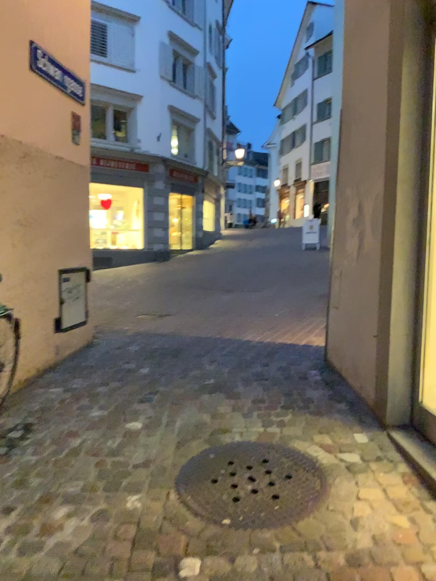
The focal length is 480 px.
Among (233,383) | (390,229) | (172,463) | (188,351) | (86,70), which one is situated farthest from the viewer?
(86,70)

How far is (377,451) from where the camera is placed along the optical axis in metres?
2.46

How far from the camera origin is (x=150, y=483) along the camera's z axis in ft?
7.34

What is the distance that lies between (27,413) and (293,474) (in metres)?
1.68

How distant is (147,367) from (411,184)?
241 centimetres

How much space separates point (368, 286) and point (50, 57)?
298 cm

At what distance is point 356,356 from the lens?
3.16 meters

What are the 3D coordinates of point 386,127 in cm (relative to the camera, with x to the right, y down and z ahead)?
(93, -86, 267)

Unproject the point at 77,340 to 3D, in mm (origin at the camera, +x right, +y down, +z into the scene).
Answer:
(-1292, 521, 4480)

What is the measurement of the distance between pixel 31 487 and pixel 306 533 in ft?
4.02

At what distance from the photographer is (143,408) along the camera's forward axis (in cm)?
308

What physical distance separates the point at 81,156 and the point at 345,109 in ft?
8.24

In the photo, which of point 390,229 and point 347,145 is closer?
point 390,229

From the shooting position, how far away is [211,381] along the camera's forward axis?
354cm

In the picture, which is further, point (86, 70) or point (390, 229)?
point (86, 70)

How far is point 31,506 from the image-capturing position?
2.06 m

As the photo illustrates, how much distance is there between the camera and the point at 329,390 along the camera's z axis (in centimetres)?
327

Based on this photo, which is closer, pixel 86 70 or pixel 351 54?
pixel 351 54

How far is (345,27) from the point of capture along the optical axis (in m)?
3.07

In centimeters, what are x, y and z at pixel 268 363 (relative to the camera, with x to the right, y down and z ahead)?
(42, 65, 396)

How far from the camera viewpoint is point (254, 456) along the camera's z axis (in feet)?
8.13

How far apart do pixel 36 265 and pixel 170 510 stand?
91.5 inches

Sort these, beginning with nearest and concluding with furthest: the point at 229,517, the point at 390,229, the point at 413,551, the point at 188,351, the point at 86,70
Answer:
1. the point at 413,551
2. the point at 229,517
3. the point at 390,229
4. the point at 188,351
5. the point at 86,70
